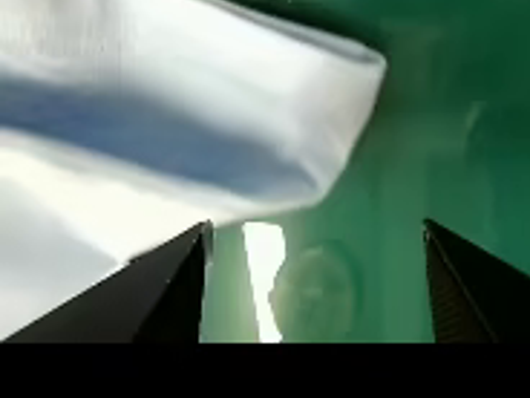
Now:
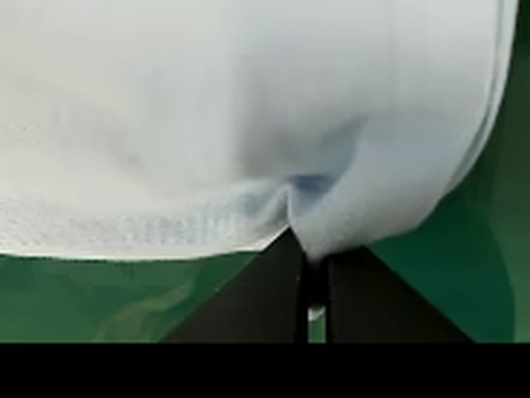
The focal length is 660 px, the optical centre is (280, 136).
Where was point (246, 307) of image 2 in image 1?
on the gripper
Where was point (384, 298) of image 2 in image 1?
on the gripper
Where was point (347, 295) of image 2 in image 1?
on the gripper
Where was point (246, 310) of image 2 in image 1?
on the gripper
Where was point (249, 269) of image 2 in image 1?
on the gripper
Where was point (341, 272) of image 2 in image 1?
on the gripper
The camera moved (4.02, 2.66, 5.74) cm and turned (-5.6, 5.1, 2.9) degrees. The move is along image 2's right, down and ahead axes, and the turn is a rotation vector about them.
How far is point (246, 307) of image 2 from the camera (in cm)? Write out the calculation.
Same point in image 1: it moves with the camera, so can't triangulate
Estimated depth ≈ 11.7 cm
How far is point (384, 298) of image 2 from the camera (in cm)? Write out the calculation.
Same point in image 1: it moves with the camera, so can't triangulate
Estimated depth ≈ 11.9 cm
